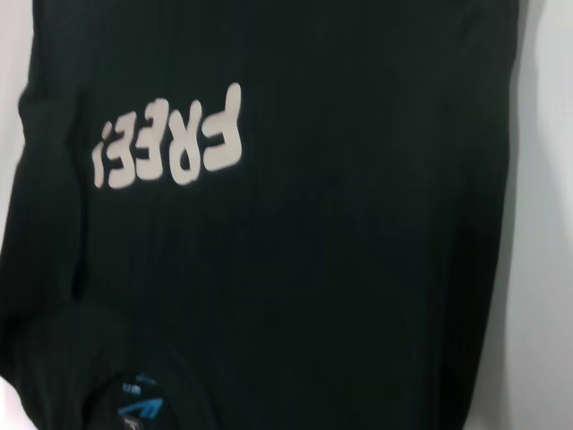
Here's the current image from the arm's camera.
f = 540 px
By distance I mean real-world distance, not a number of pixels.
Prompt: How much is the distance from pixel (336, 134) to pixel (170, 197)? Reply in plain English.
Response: I'd say 137 mm.

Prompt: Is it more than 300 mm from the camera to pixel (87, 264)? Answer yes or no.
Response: Yes

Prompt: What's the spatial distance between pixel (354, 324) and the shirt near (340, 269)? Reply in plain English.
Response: It's about 25 mm.

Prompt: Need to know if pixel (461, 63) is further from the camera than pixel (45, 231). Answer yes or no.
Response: No

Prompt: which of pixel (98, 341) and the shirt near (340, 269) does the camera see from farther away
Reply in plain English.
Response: My answer is pixel (98, 341).

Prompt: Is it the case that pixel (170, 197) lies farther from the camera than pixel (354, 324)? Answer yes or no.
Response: Yes

